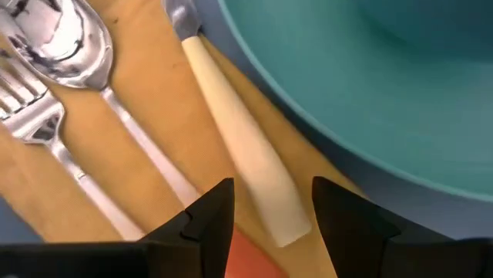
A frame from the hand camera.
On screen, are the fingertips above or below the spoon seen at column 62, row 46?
Below
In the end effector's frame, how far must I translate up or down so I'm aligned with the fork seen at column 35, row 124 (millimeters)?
Up 23 mm
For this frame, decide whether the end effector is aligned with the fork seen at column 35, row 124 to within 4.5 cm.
No
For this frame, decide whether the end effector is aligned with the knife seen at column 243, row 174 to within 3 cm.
Yes
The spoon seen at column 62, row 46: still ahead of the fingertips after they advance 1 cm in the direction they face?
Yes
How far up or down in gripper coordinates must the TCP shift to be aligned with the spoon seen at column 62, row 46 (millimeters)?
Up 58 mm
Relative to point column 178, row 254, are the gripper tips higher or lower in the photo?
Higher
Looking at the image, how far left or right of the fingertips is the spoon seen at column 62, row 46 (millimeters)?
Left 99 mm
